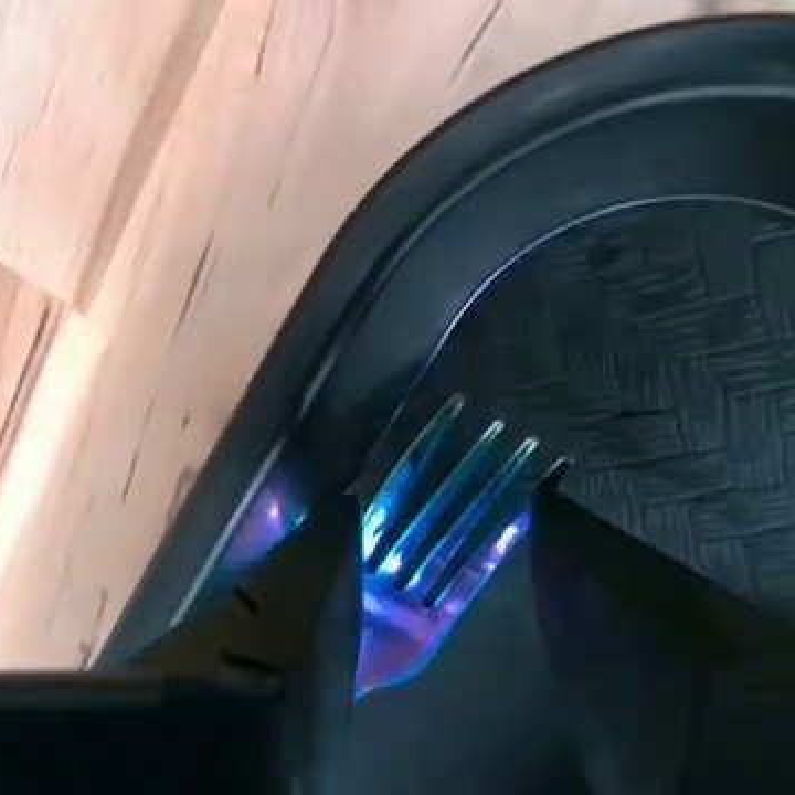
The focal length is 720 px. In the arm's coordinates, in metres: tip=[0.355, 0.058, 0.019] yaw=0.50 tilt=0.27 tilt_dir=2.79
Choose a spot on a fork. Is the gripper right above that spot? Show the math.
Fork: pixel (427, 531)
Spot straight below the gripper: (466, 484)
Error right in the picture ~ -0.006 m
Error up in the picture ~ -0.009 m
Picture right, in the arm's axes = (cos(yaw), sin(yaw)) = (cos(0.50), sin(0.50)) = (0.878, 0.479)
Picture up, in the arm's axes = (-sin(yaw), cos(yaw)) = (-0.479, 0.878)
Move = error right * picture right + error up * picture up = -0.006 * (0.878, 0.479) + (-0.009) * (-0.479, 0.878) = (-0.001, -0.011) m
Target = tip + move = (0.355, 0.058) + (-0.001, -0.011) = (0.354, 0.047) m
Distance to move = sqrt((-0.001)**2 + (-0.011)**2) = 0.011 m
Lined up (within 0.02 m)? 0.011 < 0.02, so yes
